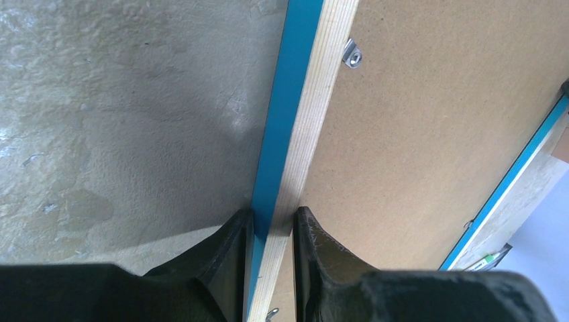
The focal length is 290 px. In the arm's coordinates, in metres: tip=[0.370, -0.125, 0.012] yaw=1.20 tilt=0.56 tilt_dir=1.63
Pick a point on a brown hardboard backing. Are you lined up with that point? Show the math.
Brown hardboard backing: pixel (441, 105)
Spot straight below the gripper: (273, 212)
Offset right in the image ≈ 0.123 m
Offset up in the image ≈ 0.032 m
Image right, in the arm's axes = (cos(yaw), sin(yaw)) = (cos(1.20), sin(1.20)) = (0.362, 0.932)
Image up, in the arm's axes = (-sin(yaw), cos(yaw)) = (-0.932, 0.362)
Move = offset right × image right + offset up × image up = 0.123 × (0.362, 0.932) + 0.032 × (-0.932, 0.362) = (0.015, 0.126) m
Target = tip + move = (0.370, -0.125) + (0.015, 0.126) = (0.385, 0.001) m
Length of the move = √(0.015² + 0.126²) = 0.127 m
Lined up (within 0.02 m)? 0.127 ≥ 0.02, so no
